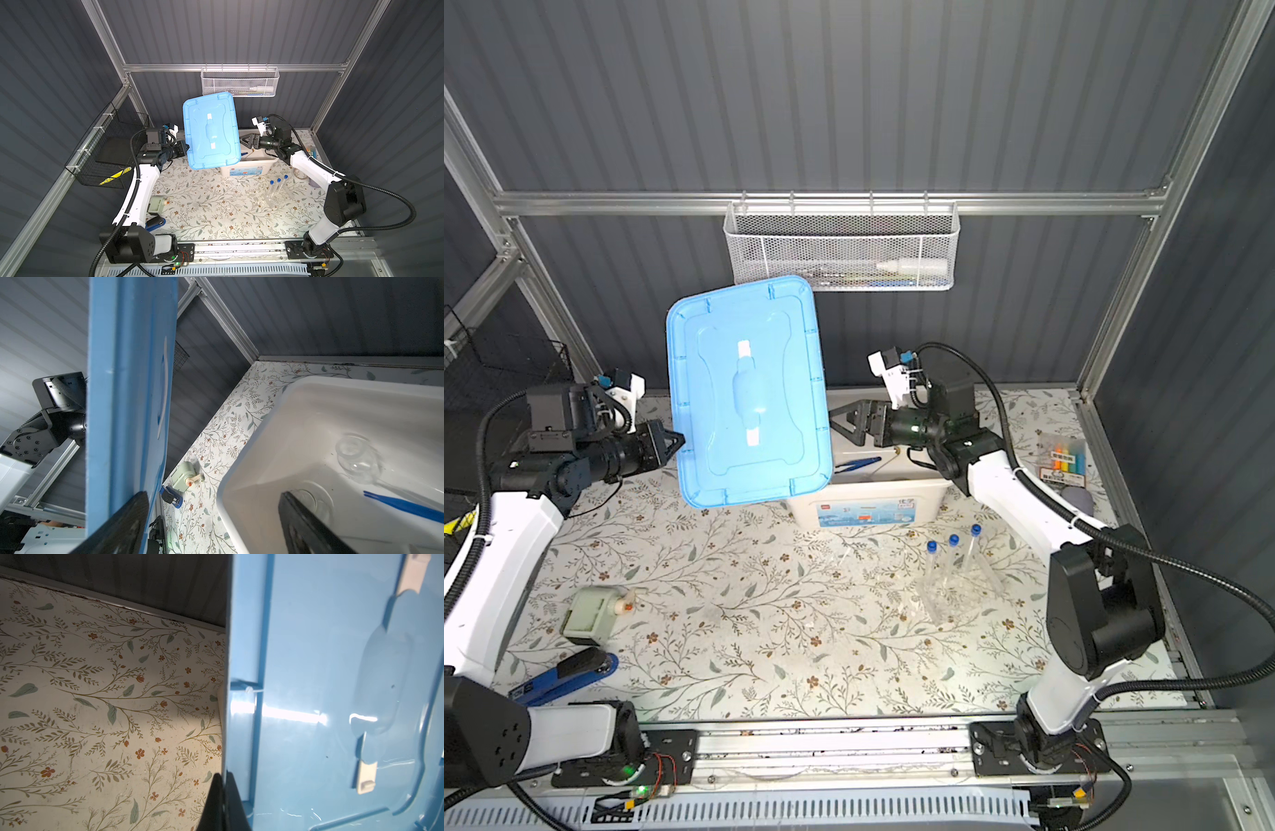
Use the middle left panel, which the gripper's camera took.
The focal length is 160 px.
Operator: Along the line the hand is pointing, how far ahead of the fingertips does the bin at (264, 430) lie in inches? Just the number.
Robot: 5.7
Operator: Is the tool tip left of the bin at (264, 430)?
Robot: Yep.
